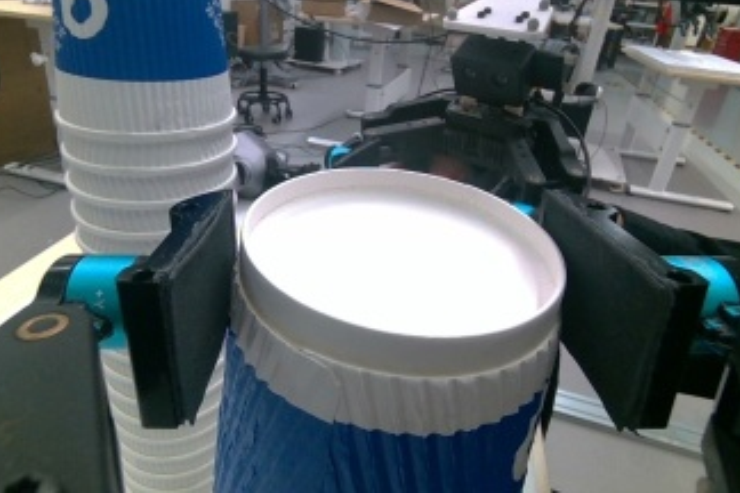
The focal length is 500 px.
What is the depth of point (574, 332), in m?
0.091
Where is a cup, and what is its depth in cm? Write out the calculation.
Location: (396, 254)
Endpoints: (230, 324), (556, 351)
Apparent size = √((556 − 230)² + (351 − 324)²) = 327 px
True size ≈ 5.5 cm
Depth = focal length × true size ÷ apparent size = 500 × 5.5 ÷ 327 = 8.4 cm
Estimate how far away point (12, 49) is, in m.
2.163
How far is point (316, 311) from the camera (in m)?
0.072
